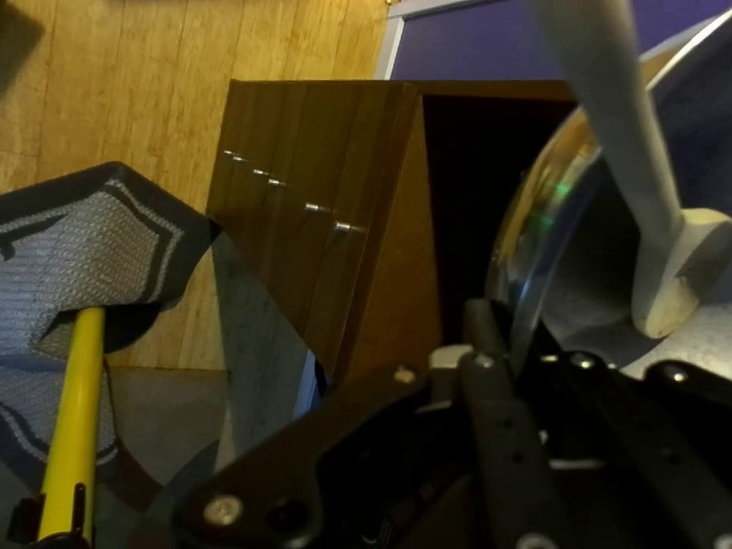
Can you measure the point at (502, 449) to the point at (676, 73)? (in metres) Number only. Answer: 0.10
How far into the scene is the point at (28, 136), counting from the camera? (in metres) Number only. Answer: 1.52
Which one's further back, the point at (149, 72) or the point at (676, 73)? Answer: point at (149, 72)
